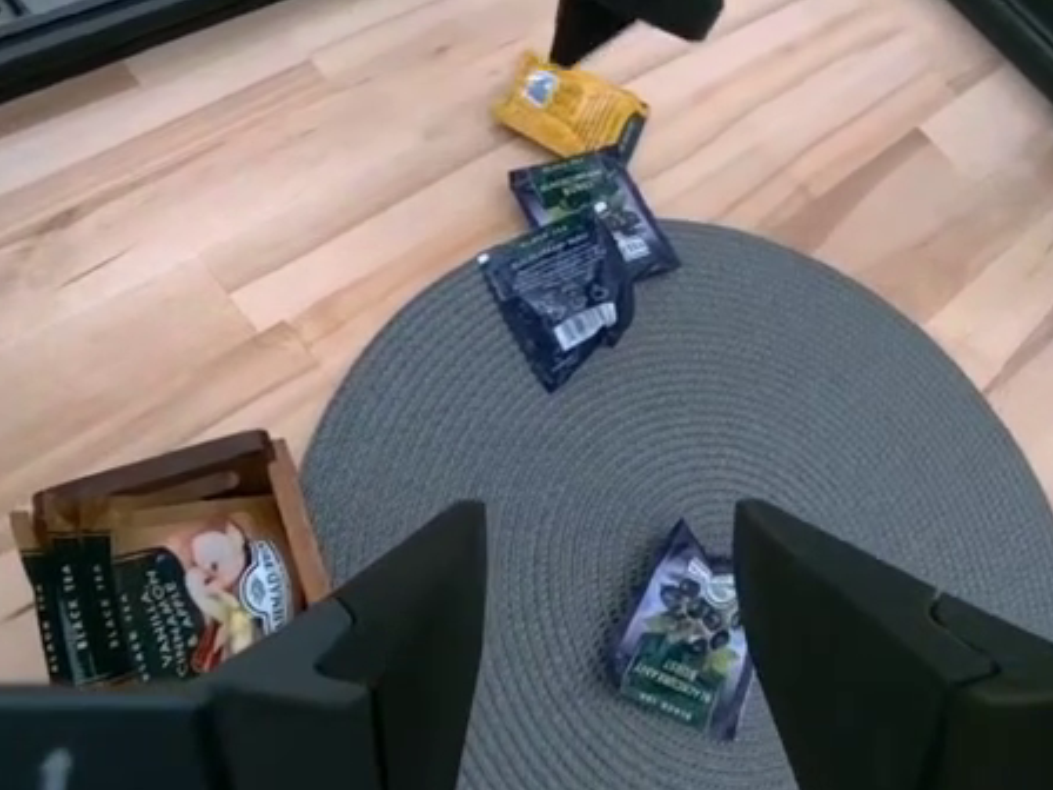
Question: In a y-up frame laid over the photo, is the y component of the offset vector from the yellow sachet at (577,114) toward the dark sachet at (555,271) positive or negative?
Answer: Negative

Question: Sweeping a ruler's edge bottom-to-top across the picture, which object does it meet first, the dark sachet at (555,271) or the yellow sachet at (577,114)?
Answer: The dark sachet

